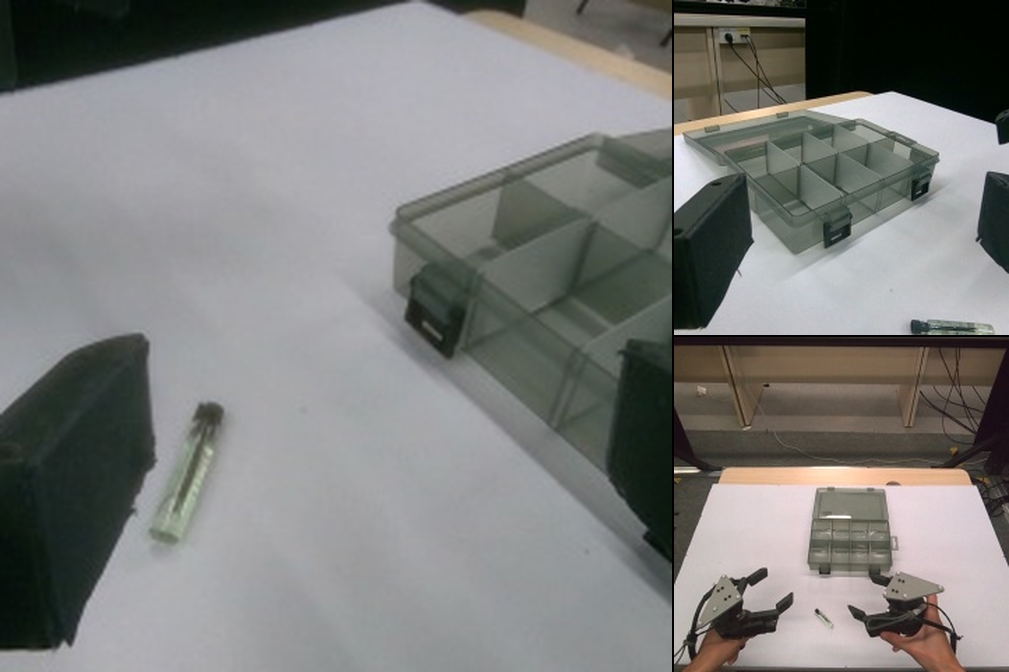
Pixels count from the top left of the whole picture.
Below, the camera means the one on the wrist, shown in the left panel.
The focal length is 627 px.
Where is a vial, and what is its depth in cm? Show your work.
Location: (190, 472)
Endpoints: (164, 541), (216, 404)
Apparent size = sqrt((216 - 164)^2 + (541 - 404)^2) = 147 px
Real size: about 5.0 cm
Depth = focal length * real size / apparent size = 627 * 5.0 / 147 = 21.3 cm
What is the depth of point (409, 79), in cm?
44.6
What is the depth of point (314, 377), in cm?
24.3
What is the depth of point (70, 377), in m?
0.079
